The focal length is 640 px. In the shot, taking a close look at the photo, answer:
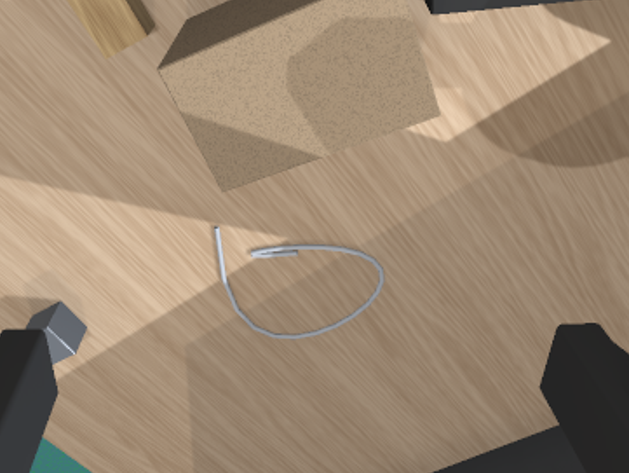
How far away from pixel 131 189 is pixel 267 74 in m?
0.163

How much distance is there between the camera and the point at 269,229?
426mm

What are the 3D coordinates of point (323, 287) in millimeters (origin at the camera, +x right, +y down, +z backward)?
(5, 35, -452)

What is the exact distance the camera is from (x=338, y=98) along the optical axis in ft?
0.955

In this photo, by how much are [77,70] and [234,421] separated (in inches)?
12.20

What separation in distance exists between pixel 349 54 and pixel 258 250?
182mm

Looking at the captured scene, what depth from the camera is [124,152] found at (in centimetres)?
39.4

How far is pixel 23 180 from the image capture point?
1.330 ft

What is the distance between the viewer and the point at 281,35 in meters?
0.275

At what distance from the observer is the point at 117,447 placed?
0.556m

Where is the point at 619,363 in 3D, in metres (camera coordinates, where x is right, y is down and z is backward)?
(0.045, 0.019, -0.100)

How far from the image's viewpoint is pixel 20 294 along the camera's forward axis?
1.506 ft

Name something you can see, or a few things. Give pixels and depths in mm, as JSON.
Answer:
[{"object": "box", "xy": [300, 67], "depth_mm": 283}]

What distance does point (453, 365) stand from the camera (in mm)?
492

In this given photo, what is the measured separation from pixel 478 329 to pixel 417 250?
8.4 cm
